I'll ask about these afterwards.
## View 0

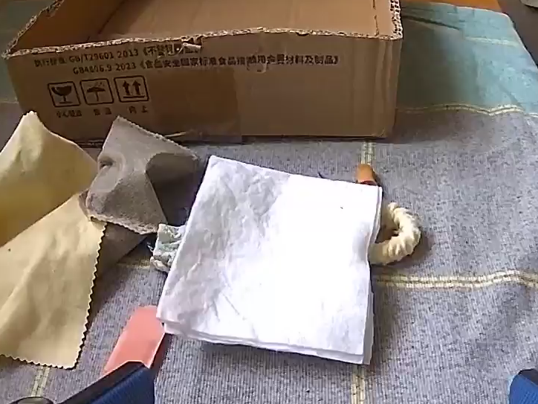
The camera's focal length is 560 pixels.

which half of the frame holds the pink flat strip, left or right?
Left
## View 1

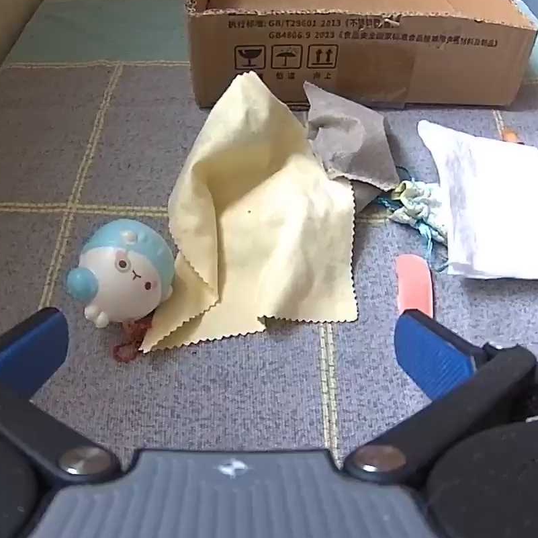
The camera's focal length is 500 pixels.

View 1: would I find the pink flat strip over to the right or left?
Right
